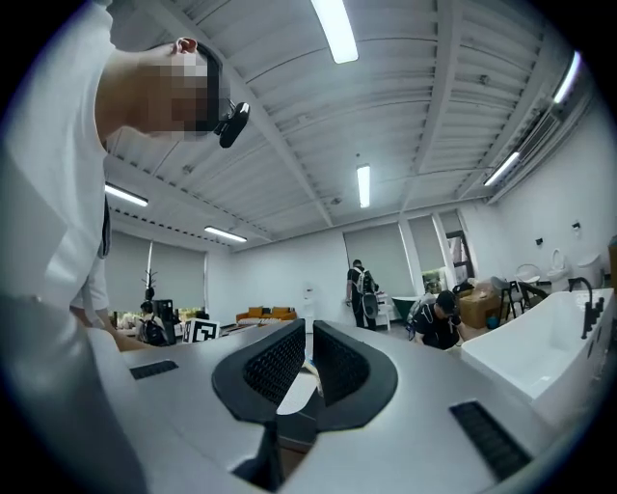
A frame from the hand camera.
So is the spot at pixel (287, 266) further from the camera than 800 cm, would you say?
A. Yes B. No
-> B. No
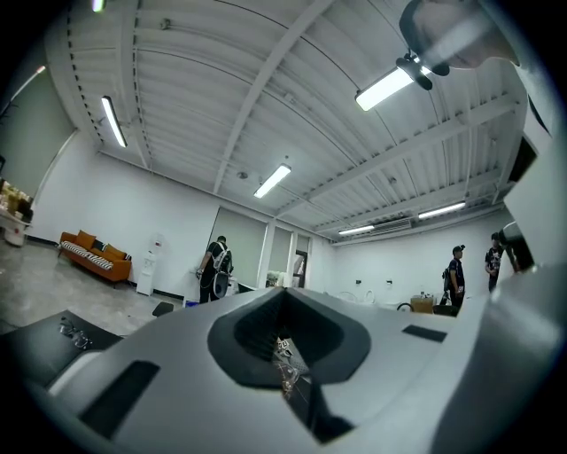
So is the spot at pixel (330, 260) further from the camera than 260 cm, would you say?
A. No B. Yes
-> B. Yes
